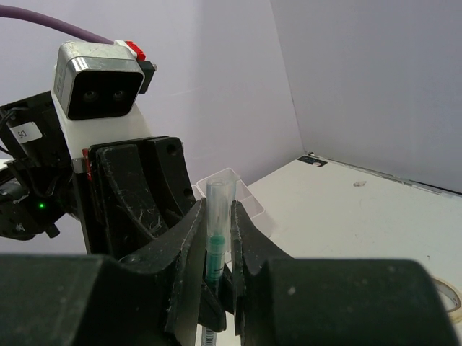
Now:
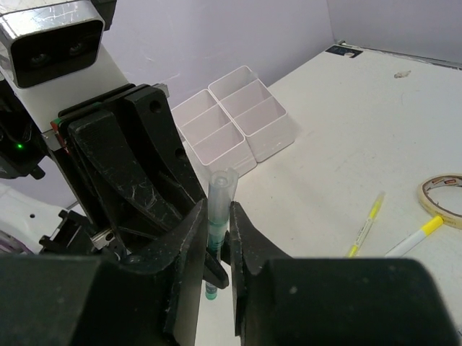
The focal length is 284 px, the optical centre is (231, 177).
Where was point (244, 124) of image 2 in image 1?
hidden
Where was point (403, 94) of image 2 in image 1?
[361, 200]
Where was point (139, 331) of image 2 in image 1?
on the gripper
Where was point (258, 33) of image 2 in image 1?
[240, 142]
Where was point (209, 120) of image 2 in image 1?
hidden
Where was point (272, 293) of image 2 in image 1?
on the gripper
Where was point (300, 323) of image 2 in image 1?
on the gripper
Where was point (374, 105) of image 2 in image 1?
[339, 208]
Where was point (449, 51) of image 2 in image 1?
[394, 168]
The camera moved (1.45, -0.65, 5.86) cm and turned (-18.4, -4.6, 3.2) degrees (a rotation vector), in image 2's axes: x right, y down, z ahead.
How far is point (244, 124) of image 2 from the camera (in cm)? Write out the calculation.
Match in image 1: hidden, so can't triangulate
Depth ≈ 55.9 cm
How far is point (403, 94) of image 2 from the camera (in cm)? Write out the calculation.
Match in image 1: (361, 200)
Lens distortion: small
With the camera's turn undone = (361, 200) rotated by (18.4, 4.6, -3.2) degrees = (393, 98)
Disparity in x = 393 - 403 = -10 px
Pixels from centre = 393 - 231 = 162 px
Depth = (focal length · move right - pixels from centre · move ahead) / disparity = (284 · 1.45 - 162 · 5.86) / (-10) = (411.8 - 949.32) / (-10) = -537.52 / (-10) = 53.8 cm
